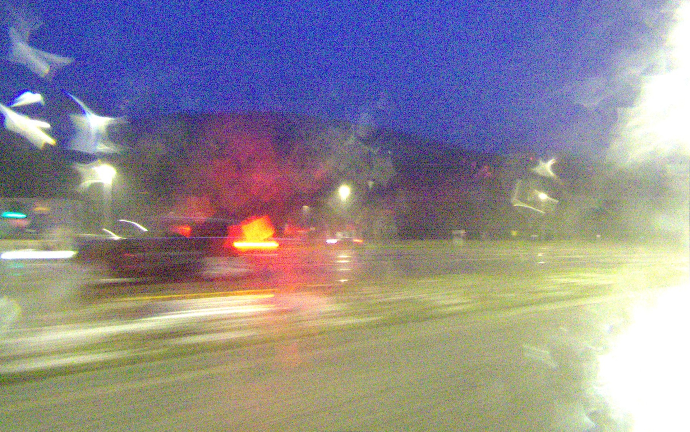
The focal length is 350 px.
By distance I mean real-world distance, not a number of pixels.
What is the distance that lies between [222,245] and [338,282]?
287cm

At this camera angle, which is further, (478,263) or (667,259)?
(667,259)

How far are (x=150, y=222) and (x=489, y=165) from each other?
33.2 meters

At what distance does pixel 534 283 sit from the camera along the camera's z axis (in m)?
8.17

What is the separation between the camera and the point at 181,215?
8069 millimetres

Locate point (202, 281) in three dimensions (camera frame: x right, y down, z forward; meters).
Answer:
(-3.24, 1.34, 7.89)

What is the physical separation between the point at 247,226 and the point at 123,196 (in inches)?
103

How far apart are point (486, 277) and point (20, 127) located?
103 feet

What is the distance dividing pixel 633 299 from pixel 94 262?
1089cm

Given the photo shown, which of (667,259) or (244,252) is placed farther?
(667,259)

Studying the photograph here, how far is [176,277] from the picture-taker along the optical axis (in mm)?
8207

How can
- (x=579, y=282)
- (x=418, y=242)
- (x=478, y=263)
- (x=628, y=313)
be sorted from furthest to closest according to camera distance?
(x=418, y=242) > (x=478, y=263) > (x=579, y=282) > (x=628, y=313)

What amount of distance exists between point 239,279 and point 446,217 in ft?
194

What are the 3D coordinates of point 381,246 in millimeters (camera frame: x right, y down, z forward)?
(1887, 1492, 19833)

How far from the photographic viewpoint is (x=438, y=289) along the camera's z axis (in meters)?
7.15

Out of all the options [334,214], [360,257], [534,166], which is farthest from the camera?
[334,214]

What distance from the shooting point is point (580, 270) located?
1022 cm

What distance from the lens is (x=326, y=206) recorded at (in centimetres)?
6859

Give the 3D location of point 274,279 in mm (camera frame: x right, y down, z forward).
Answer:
(-1754, 1413, 8493)

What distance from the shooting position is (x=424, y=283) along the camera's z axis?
24.9 ft

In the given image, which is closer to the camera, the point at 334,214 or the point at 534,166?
the point at 534,166

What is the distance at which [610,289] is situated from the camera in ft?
25.3

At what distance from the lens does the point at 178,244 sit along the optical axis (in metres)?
7.75
